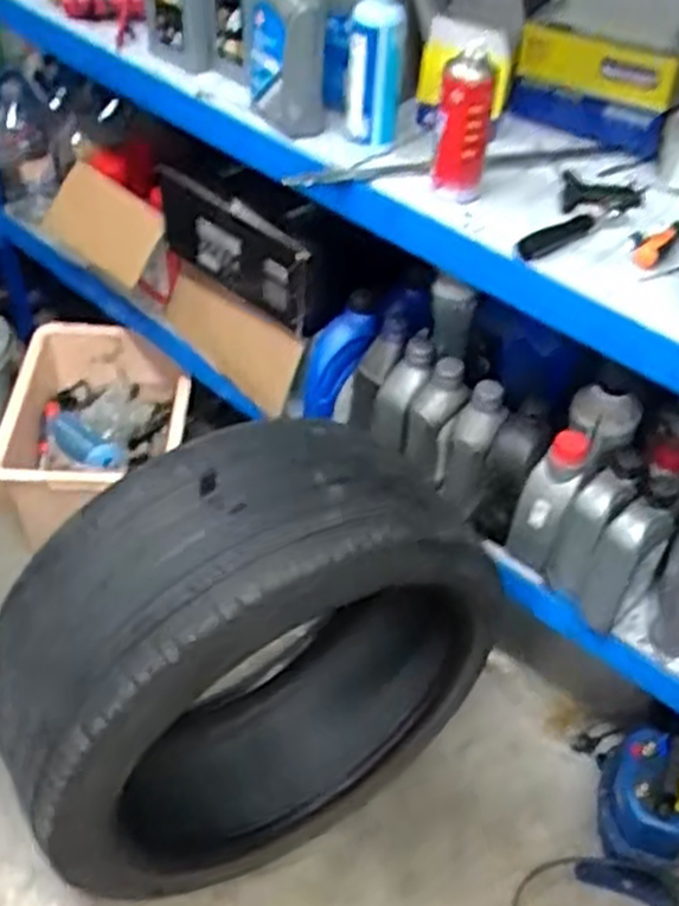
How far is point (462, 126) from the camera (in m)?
1.145
